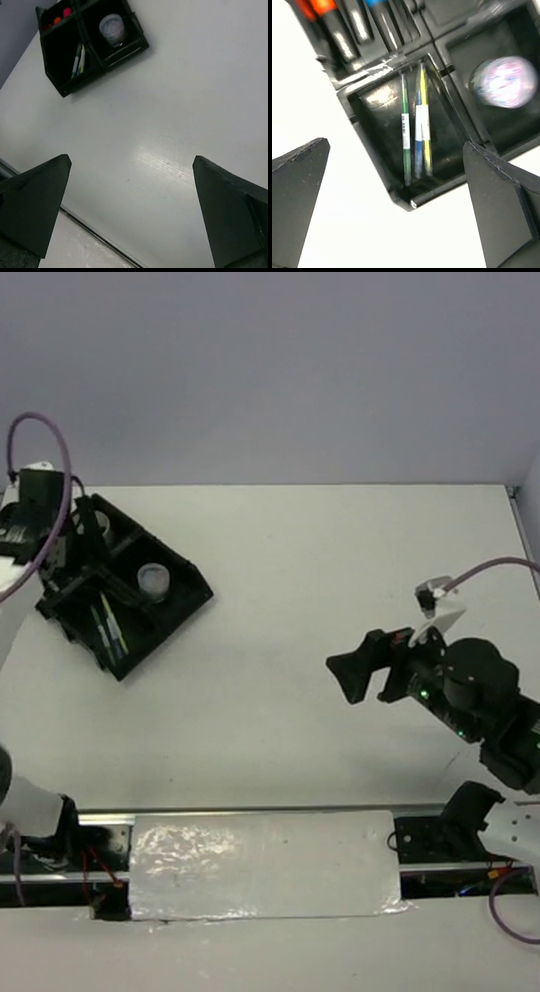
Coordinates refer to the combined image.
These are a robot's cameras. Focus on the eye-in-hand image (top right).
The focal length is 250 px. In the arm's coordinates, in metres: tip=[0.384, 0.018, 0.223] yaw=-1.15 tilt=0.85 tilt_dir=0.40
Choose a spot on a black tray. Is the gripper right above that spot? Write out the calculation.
Black tray: at (407, 203)
Going straight down, the gripper lands at: (396, 124)
Error right in the image: about 0.013 m
Error up in the image: about -0.095 m
Image right, in the arm's axes = (cos(yaw), sin(yaw)) = (cos(-1.15), sin(-1.15)) = (0.408, -0.913)
Image up, in the arm's axes = (-sin(yaw), cos(yaw)) = (0.913, 0.408)
Move = error right * image right + error up * image up = 0.013 * (0.408, -0.913) + (-0.095) * (0.913, 0.408) = (-0.081, -0.051) m
New position = tip + move = (0.384, 0.018) + (-0.081, -0.051) = (0.303, -0.033) m
Distance to move = sqrt((-0.081)^2 + (-0.051)^2) = 0.096 m
Lined up (within 0.02 m)? 0.096 >= 0.02, so no
